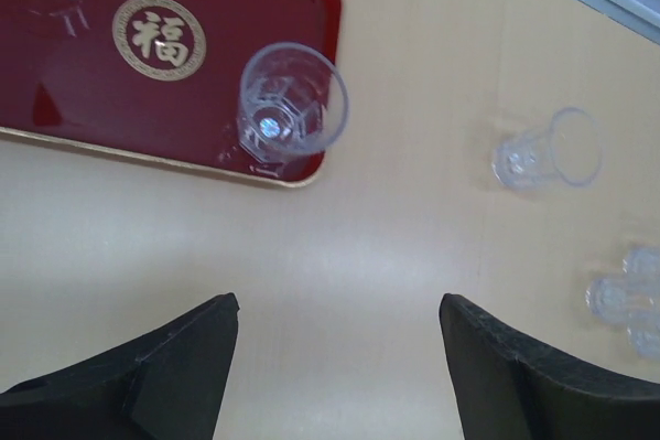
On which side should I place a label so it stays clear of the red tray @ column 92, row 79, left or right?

Right.

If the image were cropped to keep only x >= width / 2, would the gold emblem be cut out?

Yes.

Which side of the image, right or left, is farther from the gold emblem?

Right.

